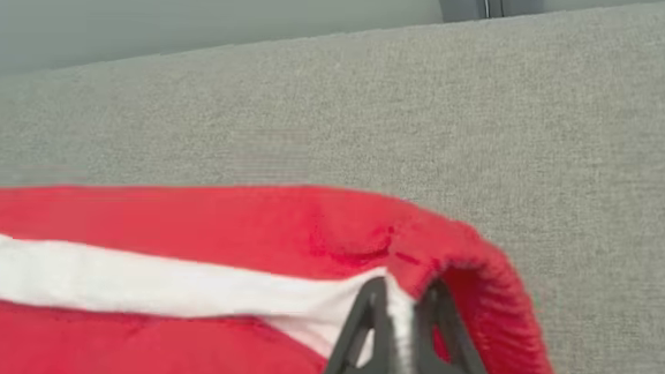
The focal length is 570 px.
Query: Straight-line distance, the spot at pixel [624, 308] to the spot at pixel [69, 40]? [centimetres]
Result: 74.0 centimeters
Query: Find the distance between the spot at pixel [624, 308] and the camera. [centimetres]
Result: 19.7 centimeters
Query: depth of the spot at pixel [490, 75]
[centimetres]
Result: 28.1 centimeters
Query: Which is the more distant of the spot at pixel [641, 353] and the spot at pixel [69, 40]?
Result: The spot at pixel [69, 40]
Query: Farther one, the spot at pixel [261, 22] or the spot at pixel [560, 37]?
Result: The spot at pixel [261, 22]
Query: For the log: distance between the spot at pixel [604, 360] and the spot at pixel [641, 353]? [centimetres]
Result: 1.3 centimeters
